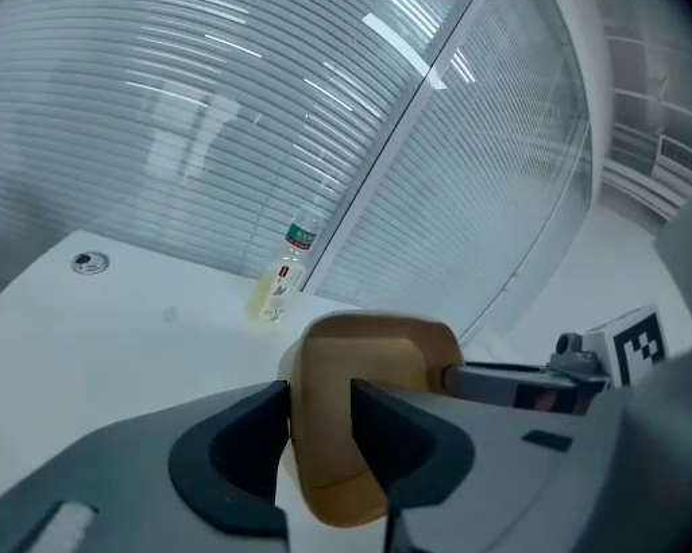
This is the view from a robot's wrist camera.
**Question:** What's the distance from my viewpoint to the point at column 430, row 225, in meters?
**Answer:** 0.584 m

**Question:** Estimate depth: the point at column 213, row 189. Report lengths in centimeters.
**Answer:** 31.1 cm

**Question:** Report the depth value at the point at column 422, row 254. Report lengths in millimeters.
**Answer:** 634 mm

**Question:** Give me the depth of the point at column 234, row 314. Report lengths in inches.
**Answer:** 11.6 in

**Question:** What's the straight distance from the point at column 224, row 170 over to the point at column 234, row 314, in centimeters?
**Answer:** 26.1 cm

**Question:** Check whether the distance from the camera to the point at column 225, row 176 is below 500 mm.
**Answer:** yes

